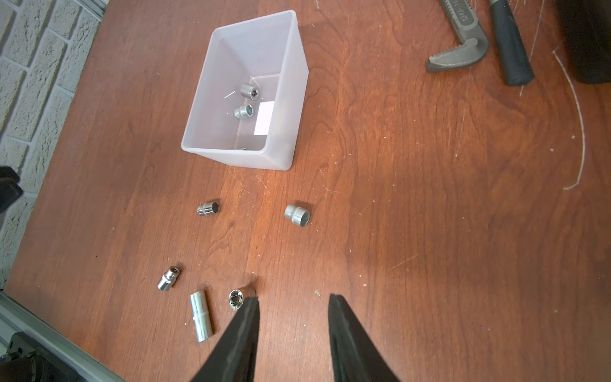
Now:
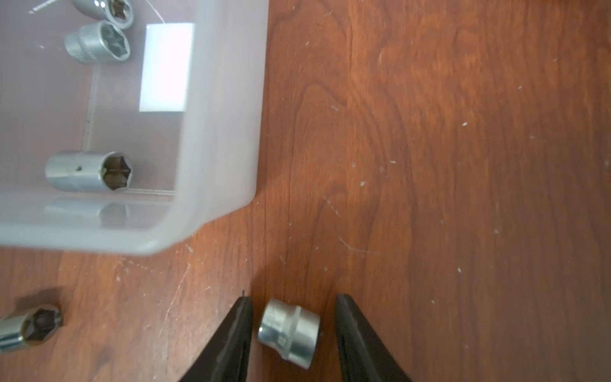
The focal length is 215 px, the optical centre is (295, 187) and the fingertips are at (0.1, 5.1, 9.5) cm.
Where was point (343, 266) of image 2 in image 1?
[323, 196]
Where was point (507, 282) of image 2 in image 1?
[396, 207]
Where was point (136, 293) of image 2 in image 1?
[245, 201]
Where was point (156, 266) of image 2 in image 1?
[253, 192]
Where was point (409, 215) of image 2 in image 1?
[354, 177]
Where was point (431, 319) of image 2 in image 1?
[358, 221]
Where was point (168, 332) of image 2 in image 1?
[255, 217]
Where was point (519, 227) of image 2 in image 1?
[405, 183]
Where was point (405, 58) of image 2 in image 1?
[360, 110]
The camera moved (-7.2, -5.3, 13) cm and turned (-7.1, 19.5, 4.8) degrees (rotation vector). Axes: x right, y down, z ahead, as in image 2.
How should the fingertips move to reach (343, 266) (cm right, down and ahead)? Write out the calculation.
Match in image 1: (323, 196)
Lens distortion: small
Corrected for the turn = (323, 196) rotated by (7.1, -19.5, -4.8) degrees = (248, 170)
Disparity in y = 170 - 266 = -96 px
Pixels from centre = 170 - 187 = -17 px
Depth = (focal length · move down - pixels from centre · move ahead) / disparity = (215 · (-5.3) - (-17) · 13) / (-96) = (-1139.5 - (-221)) / (-96) = -918.5 / (-96) = 9.6 cm
Right of the camera ≈ 2.1 cm
Down from the camera ≈ 3.3 cm
Offset = (right, down, depth) - fingertips = (2.1, 3.3, 9.6) - (0.1, 5.1, 9.5) = (2.0, -1.8, 0.1) cm
If I closed now, would that point be between the fingertips? maybe
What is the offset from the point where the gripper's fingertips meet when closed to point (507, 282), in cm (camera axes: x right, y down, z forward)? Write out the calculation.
Match in image 1: (396, 207)
Lens distortion: small
Corrected for the turn = (396, 207) rotated by (7.1, -19.5, -4.8) degrees = (316, 175)
Disparity in x = 316 - 507 = -191 px
Pixels from centre = 316 - 295 = 21 px
Depth = (focal length · move right - pixels from centre · move ahead) / disparity = (215 · (-7.2) - 21 · 13) / (-191) = (-1548 - 273) / (-191) = -1821 / (-191) = 9.5 cm
Right of the camera ≈ 9.5 cm
Down from the camera ≈ 3.9 cm
Offset = (right, down, depth) - fingertips = (9.5, 3.9, 9.5) - (0.1, 5.1, 9.5) = (9.4, -1.2, 0.0) cm
If I closed now, would that point be between the fingertips? no
